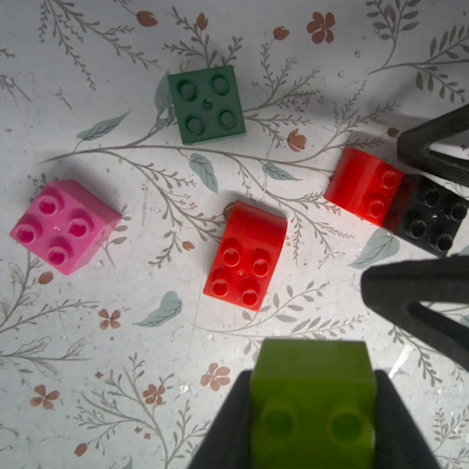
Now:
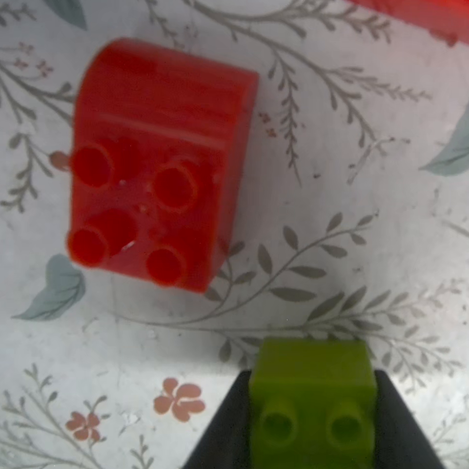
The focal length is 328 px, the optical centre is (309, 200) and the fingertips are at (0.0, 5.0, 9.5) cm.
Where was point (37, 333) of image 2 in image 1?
[144, 334]
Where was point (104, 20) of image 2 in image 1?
[226, 191]
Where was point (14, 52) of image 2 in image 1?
[181, 197]
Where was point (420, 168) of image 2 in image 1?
[348, 265]
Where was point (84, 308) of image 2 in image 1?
[177, 320]
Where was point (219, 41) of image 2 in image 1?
[273, 206]
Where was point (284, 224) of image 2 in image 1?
[287, 284]
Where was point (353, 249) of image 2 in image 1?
[317, 298]
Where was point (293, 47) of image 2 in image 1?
[302, 212]
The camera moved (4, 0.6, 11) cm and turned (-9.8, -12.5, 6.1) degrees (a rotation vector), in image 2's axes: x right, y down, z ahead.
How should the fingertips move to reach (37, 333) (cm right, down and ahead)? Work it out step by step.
Same point in image 1: (144, 334)
Lens distortion: small
With the camera's turn undone = (144, 334) rotated by (9.8, 12.5, -6.1) degrees = (242, 276)
Shift in x = 242 − 37 = 205 px
Pixels from centre = 242 − 309 = -67 px
Depth = (focal length × move right − pixels from centre × move ahead) ÷ shift = (328 × 4 − (-67) × 11) ÷ 205 = (1312 − (-737)) ÷ 205 = 2049 ÷ 205 = 10.0 cm
Right of the camera ≈ -8.4 cm
Down from the camera ≈ 3.8 cm
Offset = (right, down, depth) − fingertips = (-8.4, 3.8, 10.0) − (0.0, 5.0, 9.5) = (-8.4, -1.2, 0.5) cm
Between the fingers? no
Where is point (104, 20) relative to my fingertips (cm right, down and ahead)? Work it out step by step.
Same point in image 1: (226, 191)
Lens distortion: small
With the camera's turn undone = (226, 191) rotated by (9.8, 12.5, -6.1) degrees = (295, 140)
Shift in x = 295 − 104 = 191 px
Pixels from centre = 295 − 309 = -14 px
Depth = (focal length × move right − pixels from centre × move ahead) ÷ shift = (328 × 4 − (-14) × 11) ÷ 191 = (1312 − (-154)) ÷ 191 = 1466 ÷ 191 = 7.7 cm
Right of the camera ≈ -4.8 cm
Down from the camera ≈ -4.0 cm
Offset = (right, down, depth) − fingertips = (-4.8, -4.0, 7.7) − (0.0, 5.0, 9.5) = (-4.8, -9.0, -1.8) cm
Between the fingers? no
